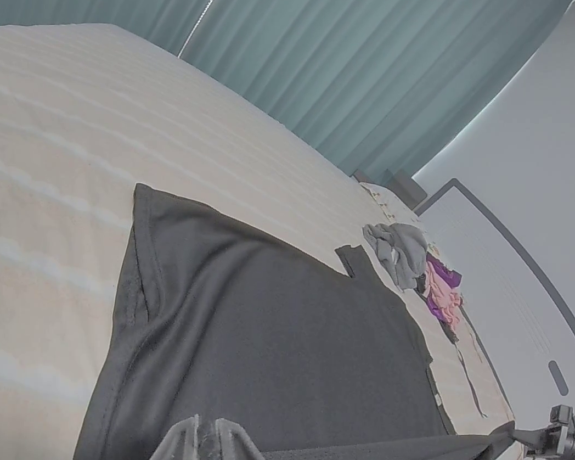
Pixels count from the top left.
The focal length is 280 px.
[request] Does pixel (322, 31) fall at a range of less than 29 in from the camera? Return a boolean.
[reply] False
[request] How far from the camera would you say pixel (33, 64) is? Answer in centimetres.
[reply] Around 32.4 cm
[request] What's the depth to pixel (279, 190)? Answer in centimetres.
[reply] Around 58.8 cm
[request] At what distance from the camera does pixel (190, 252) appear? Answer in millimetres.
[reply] Around 252 mm
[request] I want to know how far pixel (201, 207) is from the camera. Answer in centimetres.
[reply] Around 31.9 cm
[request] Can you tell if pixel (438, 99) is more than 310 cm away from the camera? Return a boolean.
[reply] False
